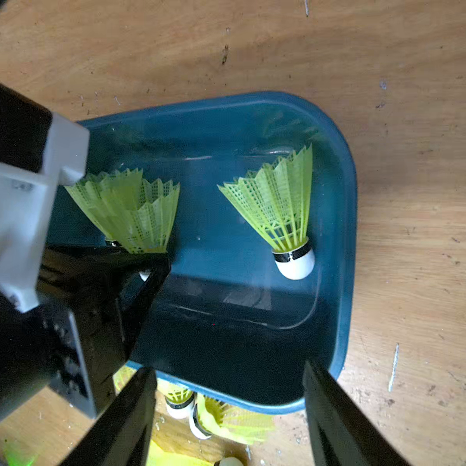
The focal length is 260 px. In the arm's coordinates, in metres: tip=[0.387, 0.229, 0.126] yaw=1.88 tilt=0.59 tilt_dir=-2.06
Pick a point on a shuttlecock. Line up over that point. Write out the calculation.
Shuttlecock: at (269, 196)
Spot straight below the gripper: (284, 296)
Error right in the image ≈ -0.002 m
Error up in the image ≈ 0.067 m
Image right, in the arm's axes = (cos(yaw), sin(yaw)) = (cos(1.88), sin(1.88)) = (-0.304, 0.953)
Image up, in the arm's axes = (-sin(yaw), cos(yaw)) = (-0.953, -0.304)
Move = error right × image right + error up × image up = -0.002 × (-0.304, 0.953) + 0.067 × (-0.953, -0.304) = (-0.063, -0.022) m
New position = tip + move = (0.387, 0.229) + (-0.063, -0.022) = (0.324, 0.207) m
Length of the move = √((-0.063)² + (-0.022)²) = 0.067 m
Lined up before the move (within 0.02 m)? 0.067 ≥ 0.02, so no
